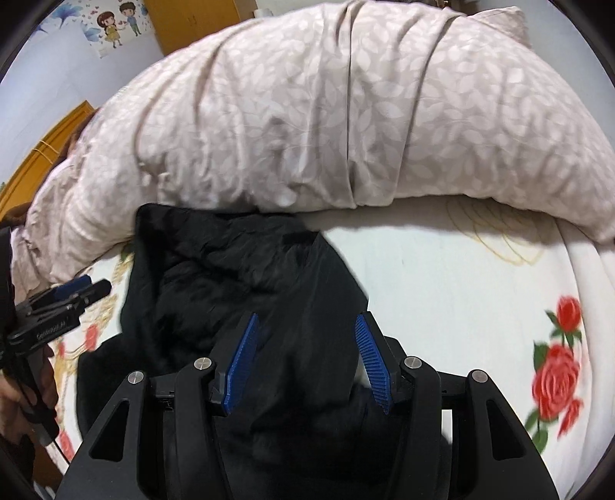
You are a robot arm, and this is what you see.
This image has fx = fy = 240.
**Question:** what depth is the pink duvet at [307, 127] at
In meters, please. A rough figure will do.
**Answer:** 0.22 metres

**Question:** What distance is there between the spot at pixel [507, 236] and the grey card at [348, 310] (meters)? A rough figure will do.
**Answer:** No grey card in view, so I can't say.

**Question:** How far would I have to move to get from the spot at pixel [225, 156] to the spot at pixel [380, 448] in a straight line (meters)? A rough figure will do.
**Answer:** 0.34 metres

